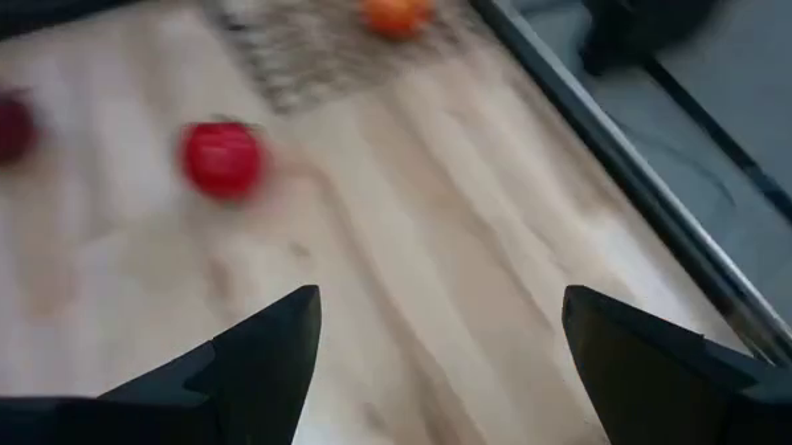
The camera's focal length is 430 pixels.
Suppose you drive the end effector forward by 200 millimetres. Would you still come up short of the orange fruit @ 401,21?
yes
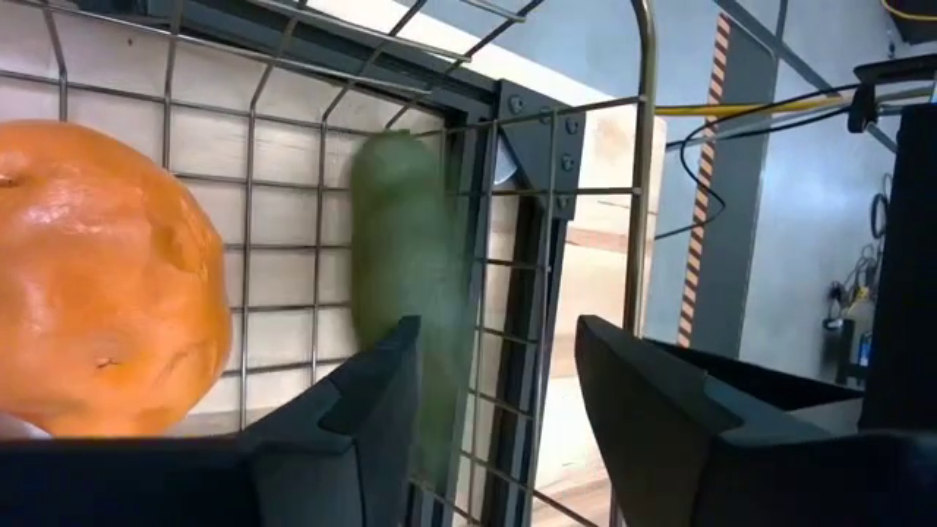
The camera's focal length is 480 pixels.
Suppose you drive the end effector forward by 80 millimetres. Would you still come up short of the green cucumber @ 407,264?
yes
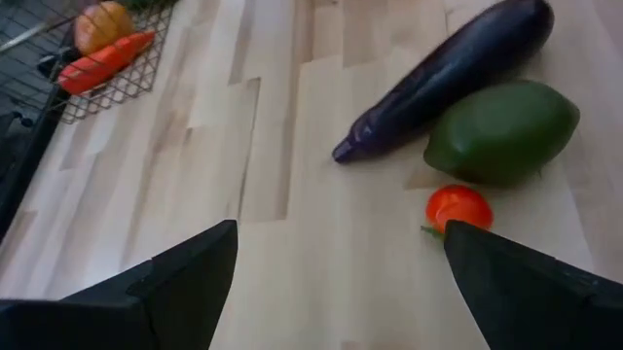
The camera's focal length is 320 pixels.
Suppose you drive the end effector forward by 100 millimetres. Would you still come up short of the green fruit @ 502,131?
no
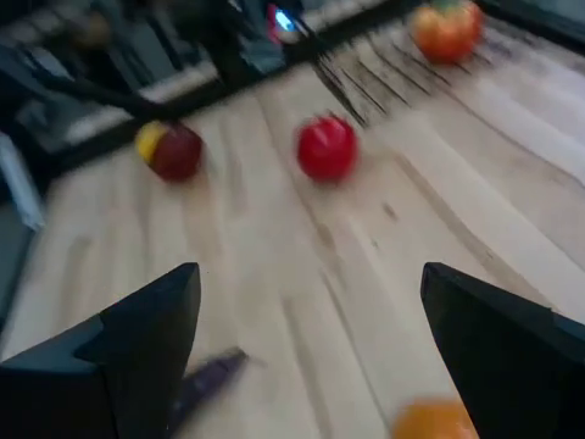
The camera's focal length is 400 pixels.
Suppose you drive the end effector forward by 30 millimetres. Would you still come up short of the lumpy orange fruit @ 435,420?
yes
